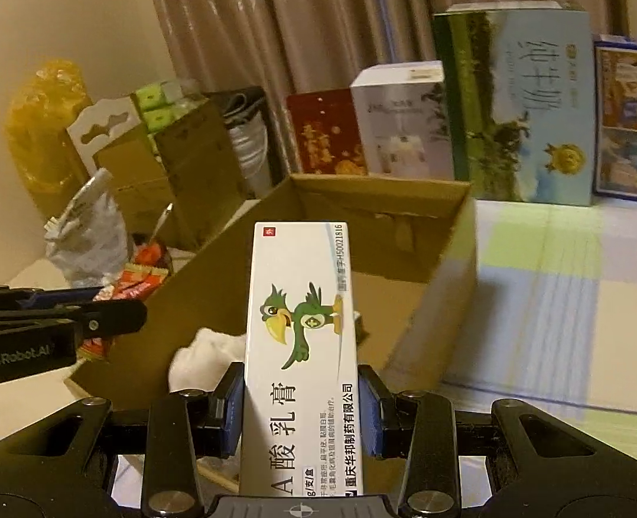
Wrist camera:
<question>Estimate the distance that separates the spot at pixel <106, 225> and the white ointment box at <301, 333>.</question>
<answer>1170 mm or so.</answer>
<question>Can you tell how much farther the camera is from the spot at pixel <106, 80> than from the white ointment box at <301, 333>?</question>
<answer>Estimated 1513 mm.</answer>
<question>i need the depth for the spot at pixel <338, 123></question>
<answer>The camera is 651 mm from the spot at pixel <338, 123>.</answer>
